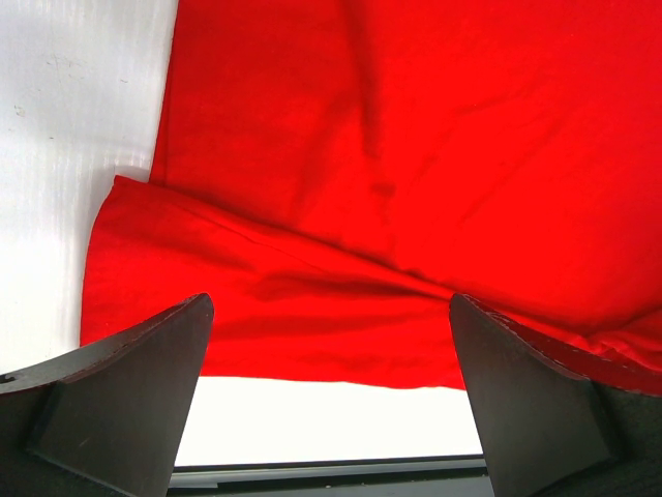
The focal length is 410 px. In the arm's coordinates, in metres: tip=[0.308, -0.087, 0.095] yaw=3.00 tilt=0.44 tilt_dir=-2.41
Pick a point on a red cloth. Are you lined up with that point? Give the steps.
Red cloth: at (366, 161)
Where the gripper would land: (287, 212)
Gap right in the picture ≈ 0.043 m
Gap up in the picture ≈ 0.023 m
Picture right, in the arm's axes = (cos(yaw), sin(yaw)) = (cos(3.00), sin(3.00)) = (-0.990, 0.141)
Picture up, in the arm's axes = (-sin(yaw), cos(yaw)) = (-0.141, -0.990)
Move = gap right × picture right + gap up × picture up = 0.043 × (-0.990, 0.141) + 0.023 × (-0.141, -0.990) = (-0.046, -0.017) m
New position = tip + move = (0.308, -0.087) + (-0.046, -0.017) = (0.262, -0.104) m
Distance to move = √((-0.046)² + (-0.017)²) = 0.049 m
Lined up (within 0.02 m)? 0.049 ≥ 0.02, so no
